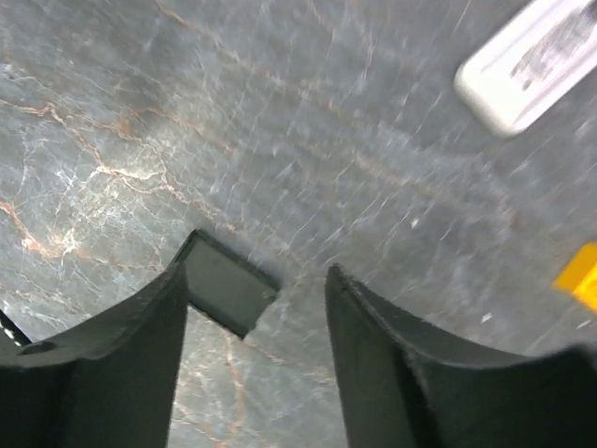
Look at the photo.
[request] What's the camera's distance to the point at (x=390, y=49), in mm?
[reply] 238
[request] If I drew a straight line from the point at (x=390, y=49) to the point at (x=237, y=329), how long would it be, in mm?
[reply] 186
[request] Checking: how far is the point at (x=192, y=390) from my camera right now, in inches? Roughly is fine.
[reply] 10
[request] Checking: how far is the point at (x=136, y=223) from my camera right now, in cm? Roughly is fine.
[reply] 24
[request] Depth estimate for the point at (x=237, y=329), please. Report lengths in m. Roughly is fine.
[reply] 0.24
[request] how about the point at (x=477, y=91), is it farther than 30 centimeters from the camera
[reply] nope
